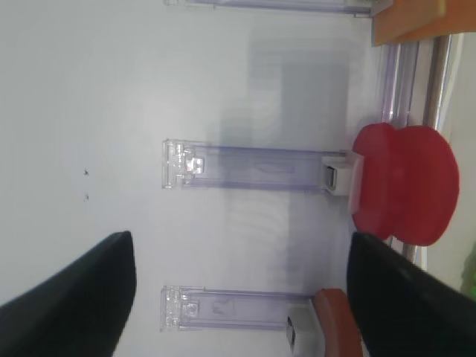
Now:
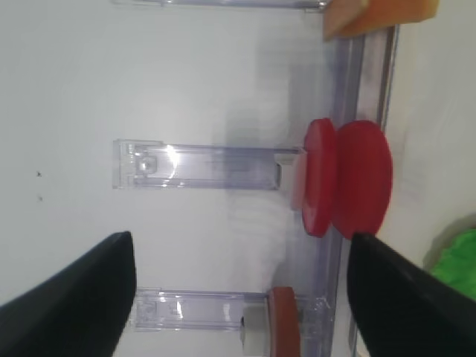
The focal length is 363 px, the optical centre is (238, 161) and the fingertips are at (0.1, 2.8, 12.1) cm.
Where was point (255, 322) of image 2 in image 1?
[303, 322]
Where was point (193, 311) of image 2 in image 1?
[237, 310]
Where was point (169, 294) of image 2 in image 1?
[214, 294]
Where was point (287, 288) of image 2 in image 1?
[337, 290]
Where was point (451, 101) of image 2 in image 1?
out of view
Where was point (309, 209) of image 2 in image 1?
[364, 213]
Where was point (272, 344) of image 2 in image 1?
[327, 345]
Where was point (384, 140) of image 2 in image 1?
[448, 146]
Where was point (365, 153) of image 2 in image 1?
[429, 159]
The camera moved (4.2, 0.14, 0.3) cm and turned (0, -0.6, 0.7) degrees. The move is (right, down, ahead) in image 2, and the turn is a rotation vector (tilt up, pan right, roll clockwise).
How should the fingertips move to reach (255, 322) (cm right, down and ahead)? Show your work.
In image 1: (303, 322)
Lens distortion: small
With the camera's turn undone = (303, 322) rotated by (0, 0.6, -0.7) degrees = (309, 321)
Shift in x = 309 - 255 = 54 px
Pixels from centre = 309 - 238 = 71 px
Depth = (focal length * move right - pixels from centre * move ahead) / shift = (363 * 4.2 - 71 * 0.3) / 54 = (1524.6 - 21.3) / 54 = 1503.3 / 54 = 27.8 cm
Right of the camera = (x - centre x) * depth / focal length = (255 - 238) * 27.8 / 363 = 1.3 cm
Down from the camera = (y - centre y) * depth / focal length = (322 - 161) * 27.8 / 363 = 12.3 cm
Offset = (right, down, depth) - fingertips = (1.3, 12.3, 27.8) - (0.1, 2.8, 12.1) = (1.2, 9.5, 15.7) cm
Would the fingertips close on that exact spot? no
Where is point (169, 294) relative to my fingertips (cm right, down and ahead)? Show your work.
In image 1: (214, 294)
Lens distortion: small
With the camera's turn undone = (214, 294) rotated by (0, 0.6, -0.7) degrees = (219, 294)
Shift in x = 219 - 169 = 50 px
Pixels from centre = 219 - 238 = -19 px
Depth = (focal length * move right - pixels from centre * move ahead) / shift = (363 * 4.2 - (-19) * 0.3) / 50 = (1524.6 - (-5.7)) / 50 = 1530.3 / 50 = 30.6 cm
Right of the camera = (x - centre x) * depth / focal length = (169 - 238) * 30.6 / 363 = -5.8 cm
Down from the camera = (y - centre y) * depth / focal length = (294 - 161) * 30.6 / 363 = 11.2 cm
Offset = (right, down, depth) - fingertips = (-5.8, 11.2, 30.6) - (0.1, 2.8, 12.1) = (-5.9, 8.4, 18.5) cm
Would the fingertips close on that exact spot? no
